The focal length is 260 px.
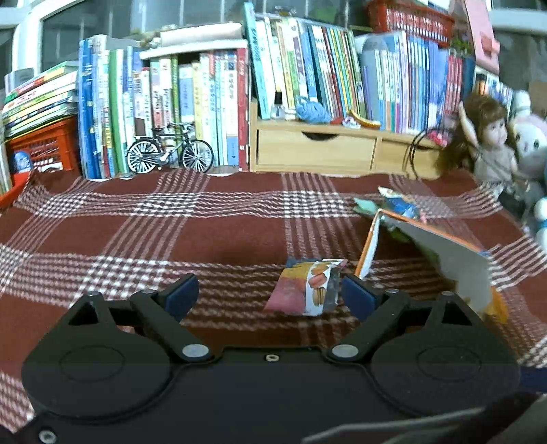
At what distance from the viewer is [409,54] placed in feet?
1.319

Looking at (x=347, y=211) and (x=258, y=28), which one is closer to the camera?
(x=347, y=211)

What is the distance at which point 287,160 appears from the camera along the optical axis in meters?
0.474

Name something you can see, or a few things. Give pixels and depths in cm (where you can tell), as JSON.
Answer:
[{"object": "red crate", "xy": [44, 143]}, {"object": "small snack wrapper", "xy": [308, 287]}, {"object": "model bicycle", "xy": [169, 152], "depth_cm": 45.5}, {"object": "red plaid cloth", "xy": [205, 236], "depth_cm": 27.5}, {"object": "torn orange carton", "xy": [441, 253]}]

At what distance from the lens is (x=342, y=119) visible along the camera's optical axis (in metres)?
0.480

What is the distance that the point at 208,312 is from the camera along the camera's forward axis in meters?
0.187

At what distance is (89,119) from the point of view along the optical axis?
1.241 feet

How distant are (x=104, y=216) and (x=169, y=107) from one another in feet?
0.836

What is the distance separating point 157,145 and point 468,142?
2.048ft

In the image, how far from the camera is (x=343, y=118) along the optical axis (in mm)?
483

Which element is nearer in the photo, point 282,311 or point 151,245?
point 282,311

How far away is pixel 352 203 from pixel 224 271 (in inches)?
8.48

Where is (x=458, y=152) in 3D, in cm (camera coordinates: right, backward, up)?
(40.3, -43.1, 13.5)

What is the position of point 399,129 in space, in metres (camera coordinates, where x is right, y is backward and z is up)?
(0.273, -0.474, 0.183)

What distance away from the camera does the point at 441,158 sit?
0.478 metres

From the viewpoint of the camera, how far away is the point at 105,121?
0.398 metres

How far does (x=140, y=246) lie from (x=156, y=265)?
0.134 ft

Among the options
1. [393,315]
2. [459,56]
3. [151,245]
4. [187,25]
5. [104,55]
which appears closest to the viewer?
[393,315]
